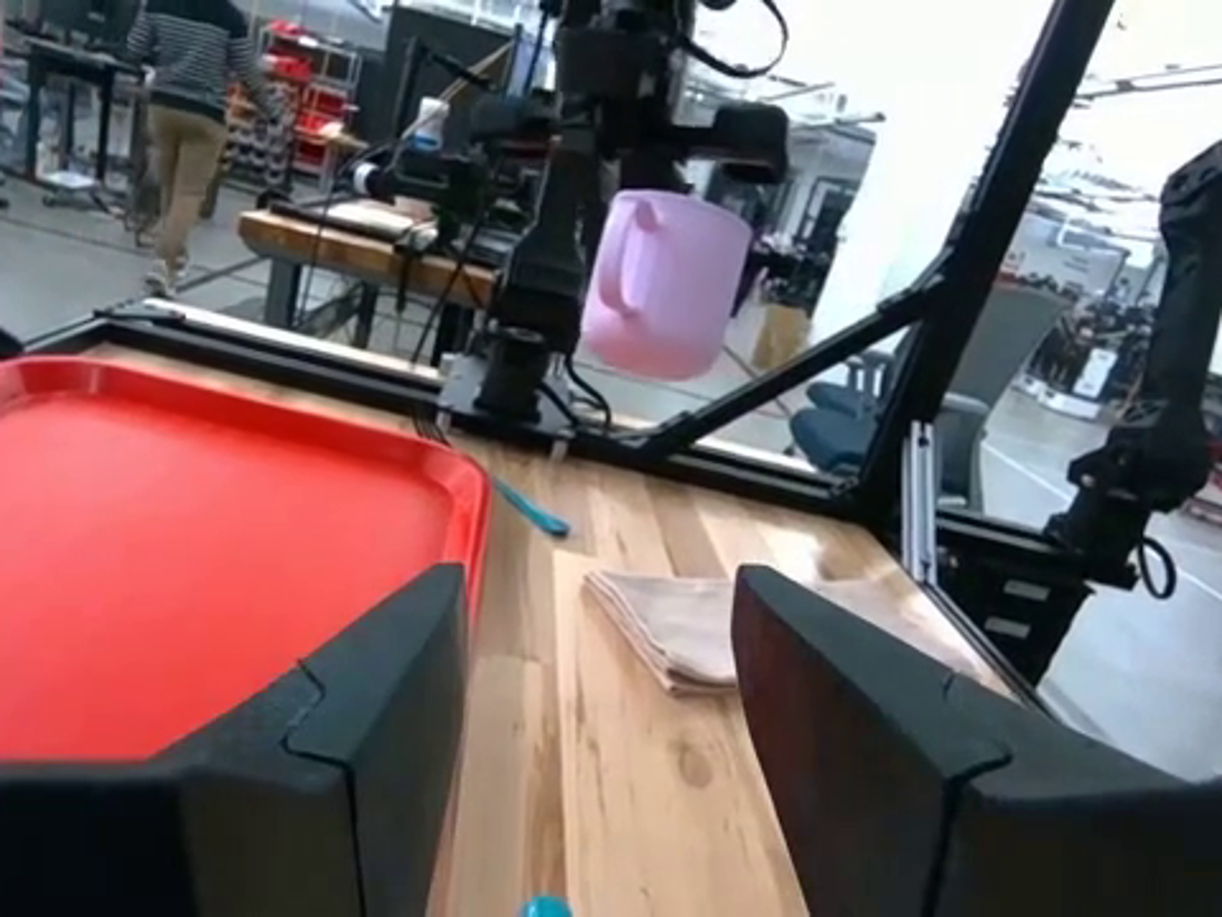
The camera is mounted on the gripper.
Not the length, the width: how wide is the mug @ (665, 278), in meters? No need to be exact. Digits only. 0.08
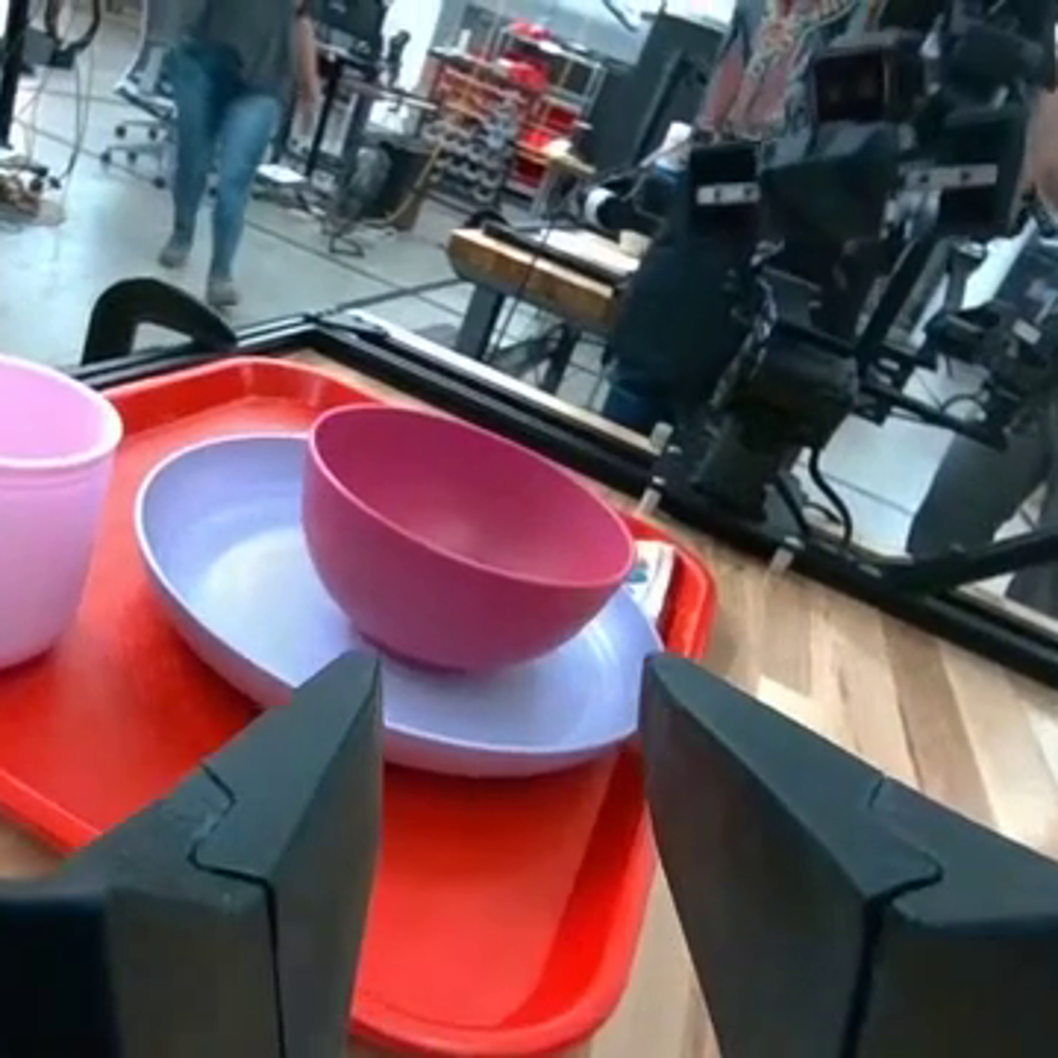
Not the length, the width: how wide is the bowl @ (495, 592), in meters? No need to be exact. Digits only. 0.12
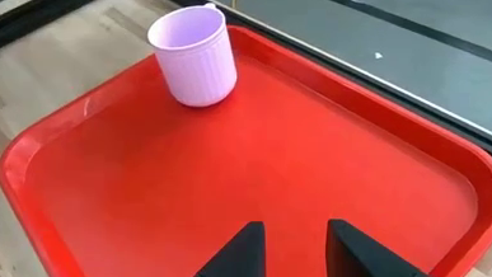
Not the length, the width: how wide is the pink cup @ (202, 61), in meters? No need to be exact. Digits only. 0.08
